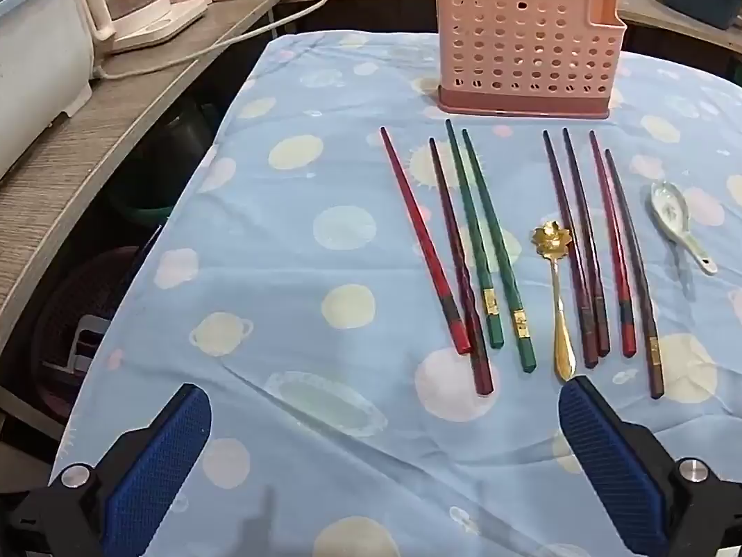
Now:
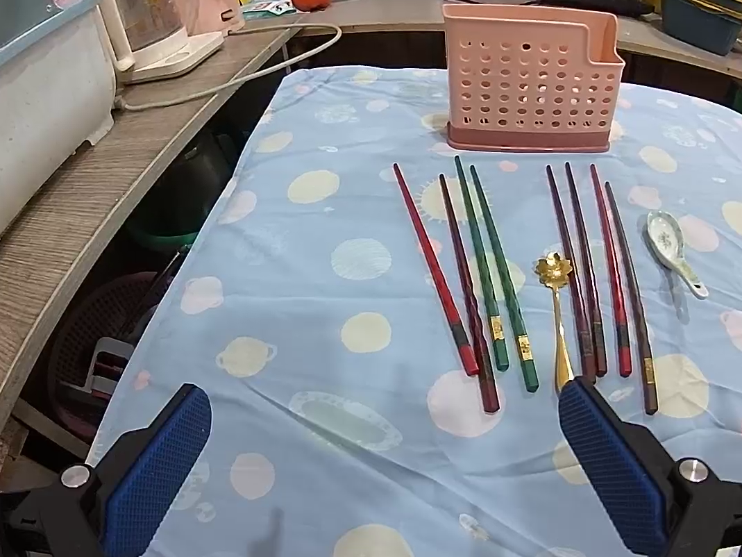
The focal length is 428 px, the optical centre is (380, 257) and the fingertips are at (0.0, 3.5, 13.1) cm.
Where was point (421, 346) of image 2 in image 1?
[409, 321]
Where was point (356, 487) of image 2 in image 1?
[338, 476]
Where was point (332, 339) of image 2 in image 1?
[312, 313]
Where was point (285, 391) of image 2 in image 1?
[262, 371]
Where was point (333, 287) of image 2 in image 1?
[315, 257]
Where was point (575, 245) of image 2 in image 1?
[574, 214]
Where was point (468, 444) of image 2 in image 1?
[459, 429]
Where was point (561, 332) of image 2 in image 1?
[560, 307]
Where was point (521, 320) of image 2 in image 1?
[517, 294]
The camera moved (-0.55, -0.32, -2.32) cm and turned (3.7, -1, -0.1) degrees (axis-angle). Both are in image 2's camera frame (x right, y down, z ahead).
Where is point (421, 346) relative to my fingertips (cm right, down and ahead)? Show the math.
In image 1: (409, 321)
Lens distortion: small
Corrected for the turn = (409, 321) rotated by (-3.7, 1, 0.1) degrees = (417, 350)
Disparity in x = 417 − 421 = -4 px, too small to triangulate
Depth by eye ≈ 28.5 cm
Right of the camera ≈ 2.8 cm
Down from the camera ≈ 6.1 cm
From the fingertips = (right, down, depth) − fingertips = (2.8, 6.1, 28.5) − (0.0, 3.5, 13.1) = (2.8, 2.6, 15.4) cm
If I closed now, would that point be between the fingertips? no
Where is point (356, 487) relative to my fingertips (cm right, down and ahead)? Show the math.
In image 1: (338, 476)
Lens distortion: too large to triangulate
Depth by eye ≈ 22.1 cm
Right of the camera ≈ -1.4 cm
Down from the camera ≈ 13.3 cm
From the fingertips = (right, down, depth) − fingertips = (-1.4, 13.3, 22.1) − (0.0, 3.5, 13.1) = (-1.4, 9.8, 9.0) cm
If I closed now, would that point be between the fingertips? no
